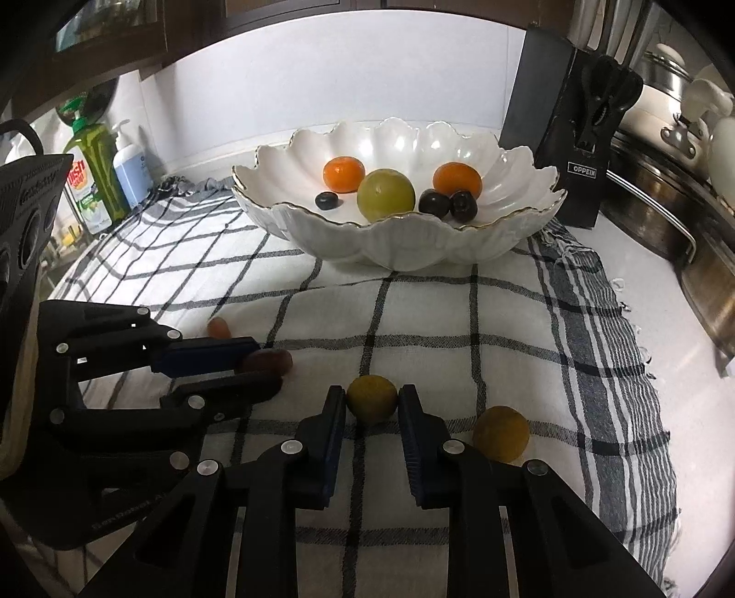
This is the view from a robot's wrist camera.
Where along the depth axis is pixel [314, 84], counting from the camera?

around 0.298 m

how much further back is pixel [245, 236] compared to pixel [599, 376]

around 0.119 m

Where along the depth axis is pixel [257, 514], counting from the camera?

around 0.051 m

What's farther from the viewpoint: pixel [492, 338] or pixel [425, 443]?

pixel [492, 338]

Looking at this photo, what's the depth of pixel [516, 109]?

around 0.242 m

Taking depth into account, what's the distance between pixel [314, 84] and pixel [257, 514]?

around 0.453 m

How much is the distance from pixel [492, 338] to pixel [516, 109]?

around 0.296 m

